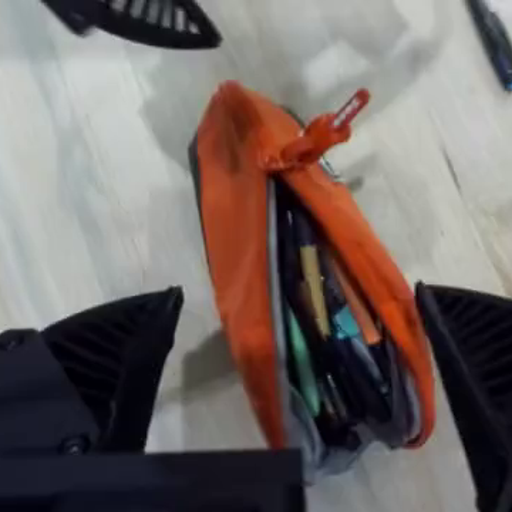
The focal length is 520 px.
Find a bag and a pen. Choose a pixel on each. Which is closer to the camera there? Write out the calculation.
Bag: pixel (265, 184), depth ≈ 25.7 cm
Pen: pixel (495, 40), depth ≈ 35.6 cm
Comparison: 25.7 < 35.6
Closer: bag
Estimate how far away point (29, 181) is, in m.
0.357
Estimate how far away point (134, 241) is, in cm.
35.2
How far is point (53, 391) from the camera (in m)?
0.120
